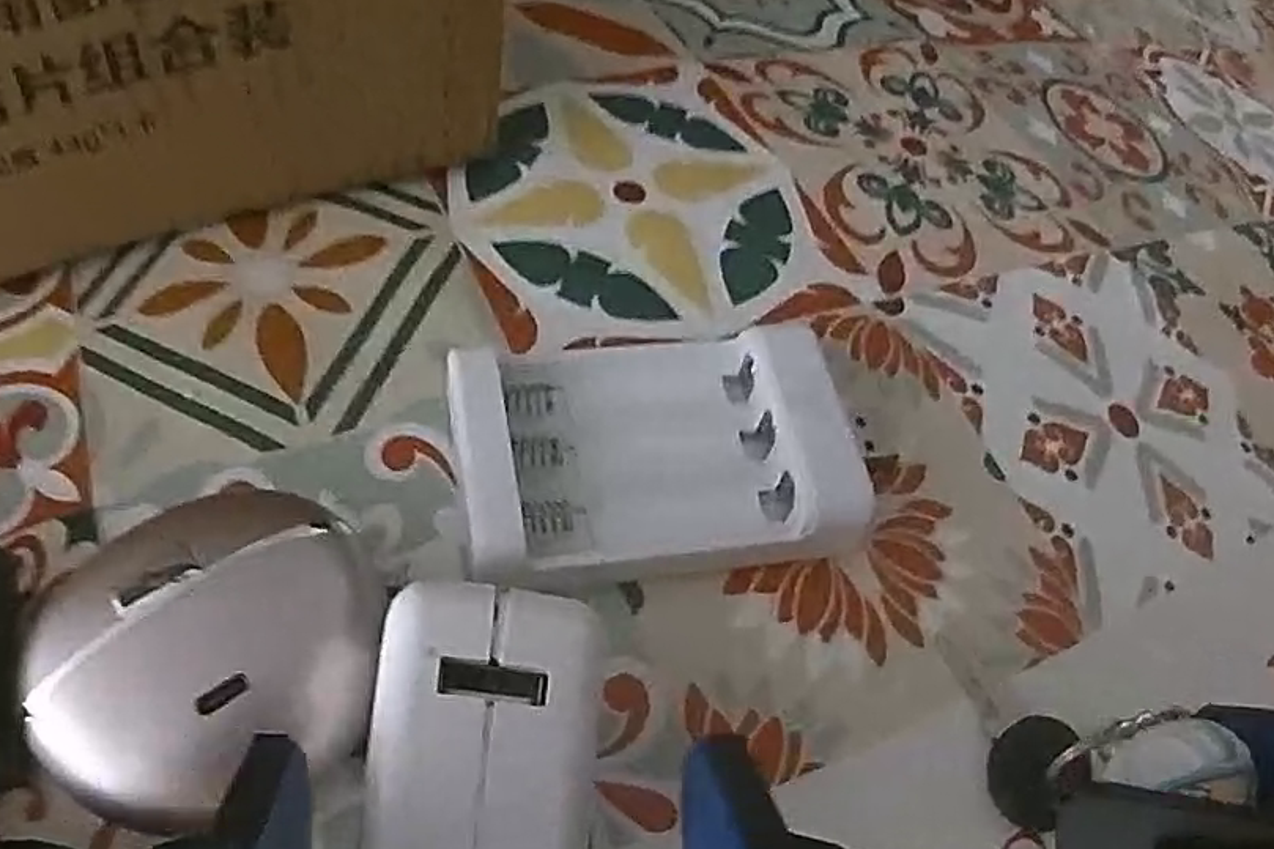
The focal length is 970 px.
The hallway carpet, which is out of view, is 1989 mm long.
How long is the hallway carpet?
The hallway carpet is 1989 mm long.

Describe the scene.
A white battery holder with empty slots lies on a surface covered in a colourful tile pattern. Near it are a shiny pinkish-silver rounded object and a white block with a USB-style port, with a cardboard box at the upper left. Two blue gripper fingers show at the bottom edge, and a dark round item with a small chain is at the lower right.

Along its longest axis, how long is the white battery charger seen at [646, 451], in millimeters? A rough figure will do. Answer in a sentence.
I'd say 74 millimeters.

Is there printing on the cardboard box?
Yes, Chinese characters.

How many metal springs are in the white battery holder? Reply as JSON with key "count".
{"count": 3}

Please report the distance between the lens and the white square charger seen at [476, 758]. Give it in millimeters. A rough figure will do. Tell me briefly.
Close to 114 millimeters.

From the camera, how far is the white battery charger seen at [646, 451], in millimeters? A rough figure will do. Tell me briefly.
Maybe 177 millimeters.

